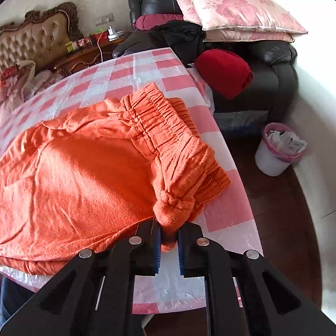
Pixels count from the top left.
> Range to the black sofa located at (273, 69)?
20.5 in
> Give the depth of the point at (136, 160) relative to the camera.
6.2 in
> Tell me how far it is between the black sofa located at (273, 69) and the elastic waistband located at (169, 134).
29.5 in
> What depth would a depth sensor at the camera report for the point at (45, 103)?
12.9 in
